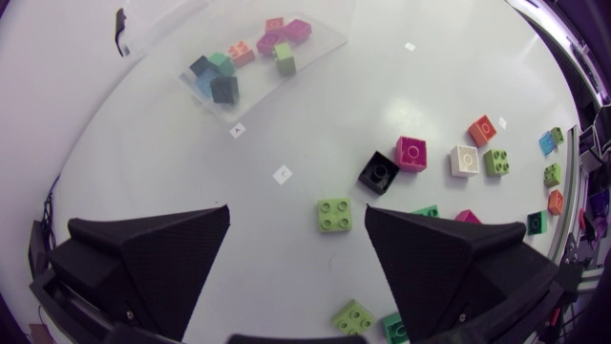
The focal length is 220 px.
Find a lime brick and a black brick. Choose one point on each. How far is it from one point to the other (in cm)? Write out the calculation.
Lime brick: pixel (333, 214), depth ≈ 19.7 cm
Black brick: pixel (379, 172), depth ≈ 21.0 cm
Gap in the image plane ≈ 6.3 cm
Depth gap = 21.0 − 19.7 = 1.3 cm
Distance = √(gap in the image plane² + depth gap²) = √(6.3² + 1.3²) = 6.4 cm
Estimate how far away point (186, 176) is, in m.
0.256
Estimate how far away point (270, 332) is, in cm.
17.8
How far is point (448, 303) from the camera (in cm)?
4.0
